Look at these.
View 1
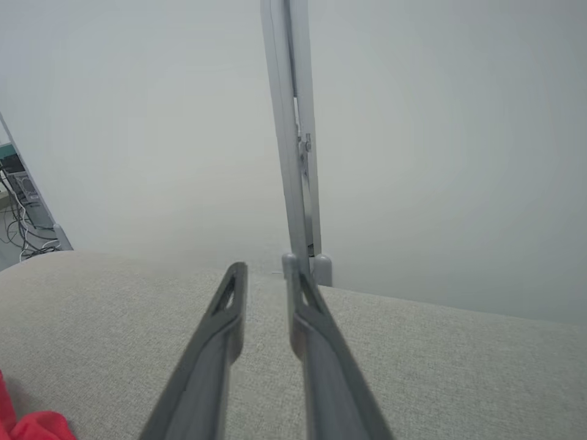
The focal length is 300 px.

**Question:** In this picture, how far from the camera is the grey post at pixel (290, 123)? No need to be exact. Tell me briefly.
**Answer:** Roughly 578 millimetres from the viewpoint.

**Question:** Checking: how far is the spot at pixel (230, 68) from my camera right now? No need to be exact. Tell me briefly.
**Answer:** Around 569 millimetres.

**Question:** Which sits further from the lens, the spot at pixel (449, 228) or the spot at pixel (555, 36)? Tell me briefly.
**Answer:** The spot at pixel (449, 228) lies farther out.

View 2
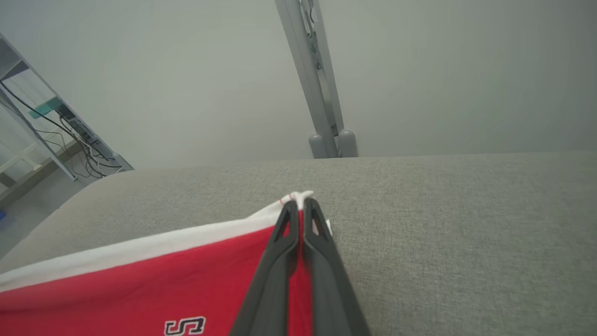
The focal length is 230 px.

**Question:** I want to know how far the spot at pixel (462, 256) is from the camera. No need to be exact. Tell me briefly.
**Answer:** 152 millimetres or so.

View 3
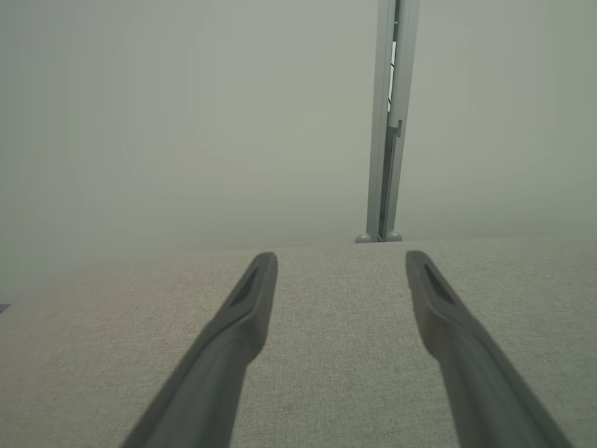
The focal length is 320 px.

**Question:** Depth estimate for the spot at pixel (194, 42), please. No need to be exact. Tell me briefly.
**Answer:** It's roughly 623 millimetres from the lens.

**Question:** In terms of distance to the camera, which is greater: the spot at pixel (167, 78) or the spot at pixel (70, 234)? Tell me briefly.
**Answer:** The spot at pixel (70, 234) is the farther one.

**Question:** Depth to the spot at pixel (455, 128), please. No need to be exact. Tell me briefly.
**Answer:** The camera is 662 millimetres from the spot at pixel (455, 128).

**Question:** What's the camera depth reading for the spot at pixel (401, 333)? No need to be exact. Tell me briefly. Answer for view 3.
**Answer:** Its depth is about 284 millimetres.

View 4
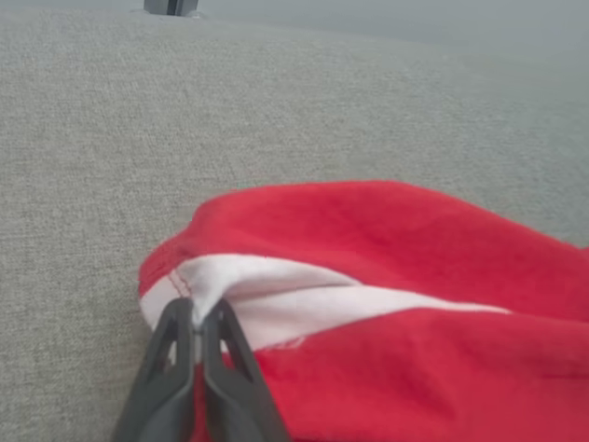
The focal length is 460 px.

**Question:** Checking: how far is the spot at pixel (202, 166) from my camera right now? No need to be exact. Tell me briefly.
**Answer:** The depth is 200 millimetres.

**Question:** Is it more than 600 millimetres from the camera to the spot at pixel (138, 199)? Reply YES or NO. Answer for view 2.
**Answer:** NO

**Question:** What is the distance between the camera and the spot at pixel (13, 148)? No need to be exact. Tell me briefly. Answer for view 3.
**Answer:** I'd say 723 millimetres.

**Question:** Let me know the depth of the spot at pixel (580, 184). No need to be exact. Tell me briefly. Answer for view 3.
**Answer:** It's about 689 millimetres away.

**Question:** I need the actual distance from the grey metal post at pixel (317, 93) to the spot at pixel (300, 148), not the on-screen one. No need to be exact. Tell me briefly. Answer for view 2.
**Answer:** I get 170 millimetres.

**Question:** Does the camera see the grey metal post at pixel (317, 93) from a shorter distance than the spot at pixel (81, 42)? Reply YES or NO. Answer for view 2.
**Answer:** YES

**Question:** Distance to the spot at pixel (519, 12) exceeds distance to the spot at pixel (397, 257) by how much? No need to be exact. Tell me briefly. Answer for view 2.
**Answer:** by 140 millimetres

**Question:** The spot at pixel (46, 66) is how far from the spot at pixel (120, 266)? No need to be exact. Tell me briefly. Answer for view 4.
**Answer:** Around 134 millimetres, point to point.

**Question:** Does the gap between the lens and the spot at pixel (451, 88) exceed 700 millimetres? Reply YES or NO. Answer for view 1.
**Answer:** NO

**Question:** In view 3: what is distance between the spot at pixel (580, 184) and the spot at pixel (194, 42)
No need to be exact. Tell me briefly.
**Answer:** I get 902 millimetres.

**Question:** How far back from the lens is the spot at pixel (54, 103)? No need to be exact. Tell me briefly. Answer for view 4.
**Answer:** Estimated at 199 millimetres.

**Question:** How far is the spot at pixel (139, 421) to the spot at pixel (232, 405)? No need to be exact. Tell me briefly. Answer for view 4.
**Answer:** Best guess: 15 millimetres.

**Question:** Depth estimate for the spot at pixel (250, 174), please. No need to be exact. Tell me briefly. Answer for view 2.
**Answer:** 319 millimetres, roughly.

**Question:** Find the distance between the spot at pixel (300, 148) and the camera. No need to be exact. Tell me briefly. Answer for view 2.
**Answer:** Close to 642 millimetres.

